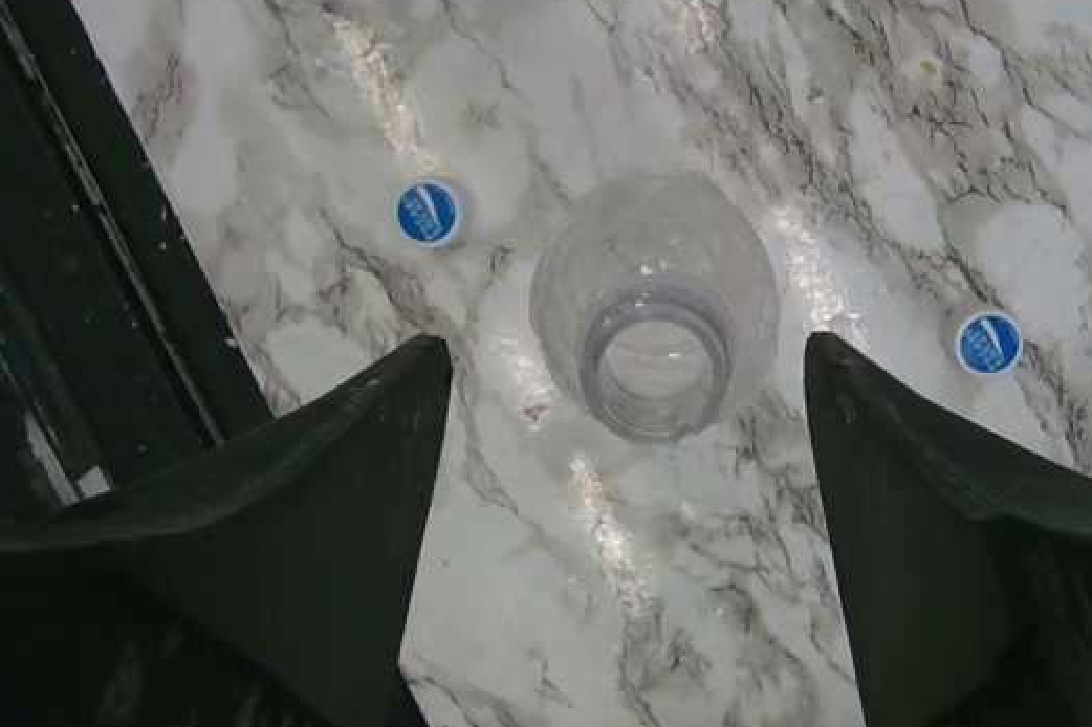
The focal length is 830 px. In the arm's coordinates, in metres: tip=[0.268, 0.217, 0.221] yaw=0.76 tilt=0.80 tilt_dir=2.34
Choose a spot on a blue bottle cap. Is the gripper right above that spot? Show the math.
Blue bottle cap: pixel (430, 206)
Where the gripper would land: (644, 252)
Error right in the image ≈ -0.090 m
Error up in the image ≈ 0.021 m
Image right, in the arm's axes = (cos(yaw), sin(yaw)) = (cos(0.76), sin(0.76)) = (0.725, 0.689)
Image up, in the arm's axes = (-sin(yaw), cos(yaw)) = (-0.689, 0.725)
Move = error right × image right + error up × image up = -0.090 × (0.725, 0.689) + 0.021 × (-0.689, 0.725) = (-0.080, -0.047) m
New position = tip + move = (0.268, 0.217) + (-0.080, -0.047) = (0.188, 0.170) m
Distance to move = √((-0.080)² + (-0.047)²) = 0.093 m
Lined up (within 0.02 m)? 0.093 ≥ 0.02, so no
